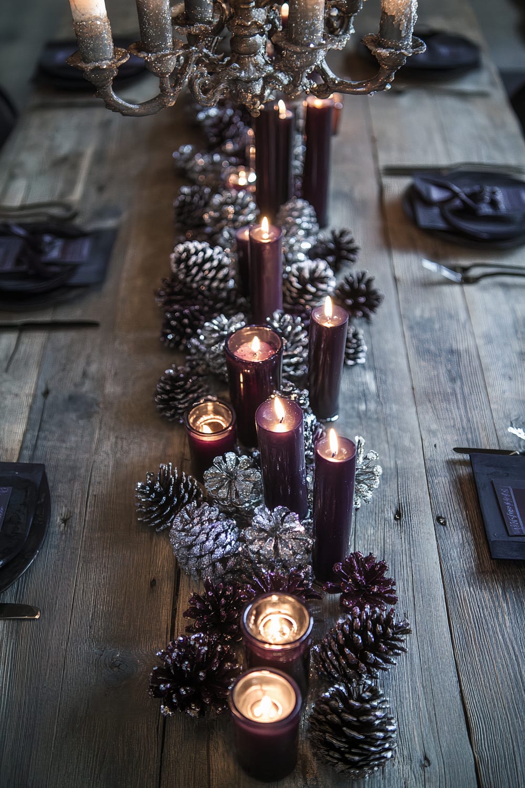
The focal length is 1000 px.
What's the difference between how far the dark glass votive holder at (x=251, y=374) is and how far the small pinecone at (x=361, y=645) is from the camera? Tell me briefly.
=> 12.2 cm farther.
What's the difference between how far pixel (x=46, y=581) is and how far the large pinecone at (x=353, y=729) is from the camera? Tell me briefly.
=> 14.6 cm farther.
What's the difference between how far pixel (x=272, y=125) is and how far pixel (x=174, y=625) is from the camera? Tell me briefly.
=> 32.0 cm farther.
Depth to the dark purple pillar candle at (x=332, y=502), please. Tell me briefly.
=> I'd say 83.0 cm.
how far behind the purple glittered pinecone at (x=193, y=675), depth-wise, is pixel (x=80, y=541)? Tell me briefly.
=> Around 14.3 cm deeper.
